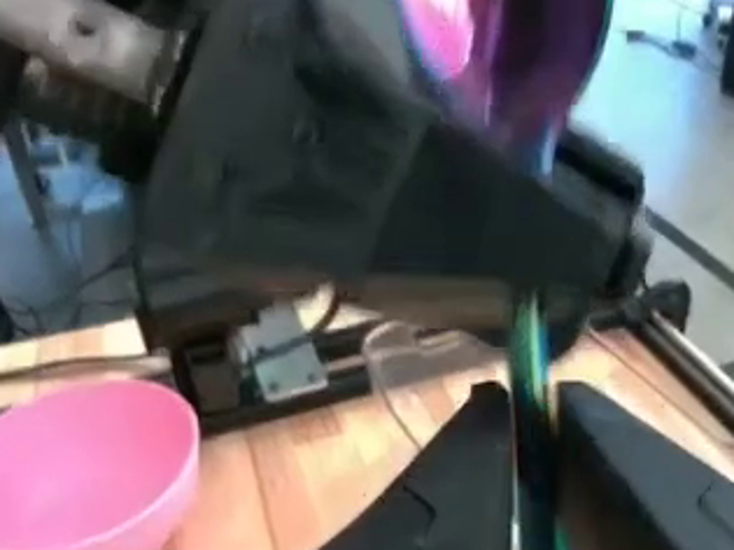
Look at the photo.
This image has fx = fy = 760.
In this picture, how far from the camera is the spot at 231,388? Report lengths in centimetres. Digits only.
59.4
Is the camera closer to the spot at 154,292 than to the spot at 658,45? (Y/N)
Y.
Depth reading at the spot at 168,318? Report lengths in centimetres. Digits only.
52.8
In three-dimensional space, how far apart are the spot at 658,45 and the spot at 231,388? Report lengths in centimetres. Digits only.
431.5
